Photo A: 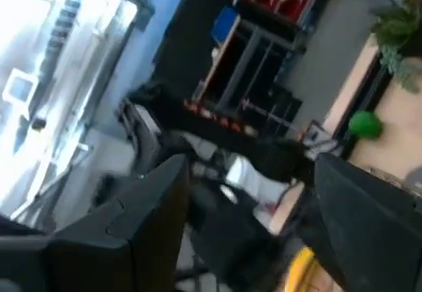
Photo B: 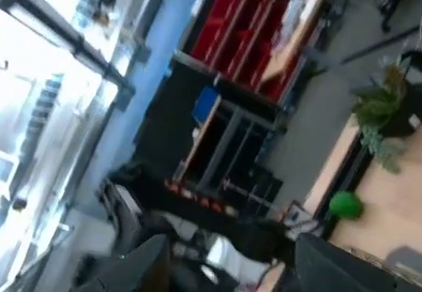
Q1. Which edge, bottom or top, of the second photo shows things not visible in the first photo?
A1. top

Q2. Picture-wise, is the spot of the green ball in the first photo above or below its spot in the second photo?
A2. above

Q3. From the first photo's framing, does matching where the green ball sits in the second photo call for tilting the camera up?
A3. yes

